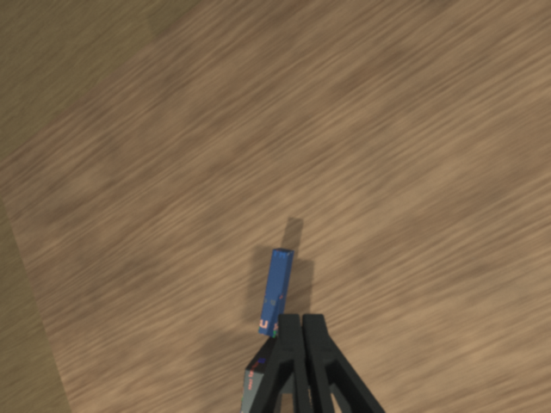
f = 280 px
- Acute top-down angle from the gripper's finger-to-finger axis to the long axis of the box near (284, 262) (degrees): 80
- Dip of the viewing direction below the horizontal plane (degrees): 75
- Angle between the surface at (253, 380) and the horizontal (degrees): 0
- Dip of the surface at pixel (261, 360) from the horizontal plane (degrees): 90
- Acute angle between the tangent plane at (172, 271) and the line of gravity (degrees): 90
